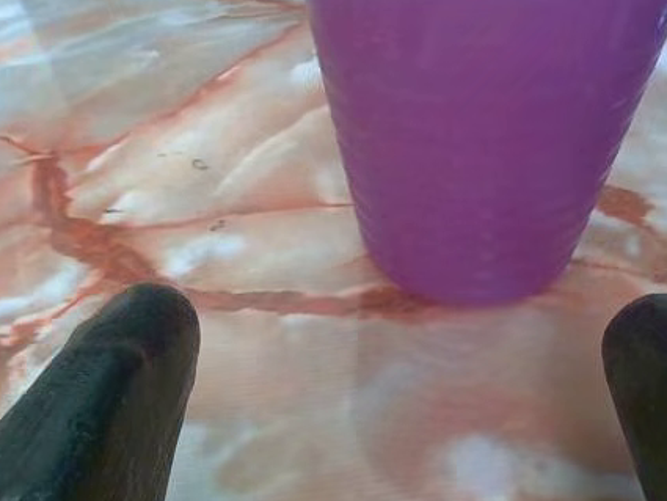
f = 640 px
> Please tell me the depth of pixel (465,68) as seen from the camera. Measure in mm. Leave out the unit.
101
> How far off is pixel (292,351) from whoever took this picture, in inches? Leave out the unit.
5.9
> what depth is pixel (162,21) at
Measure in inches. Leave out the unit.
12.3
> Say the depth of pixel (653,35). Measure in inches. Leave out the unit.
4.5
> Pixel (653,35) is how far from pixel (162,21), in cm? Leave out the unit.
25.2
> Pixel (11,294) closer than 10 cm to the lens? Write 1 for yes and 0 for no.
0
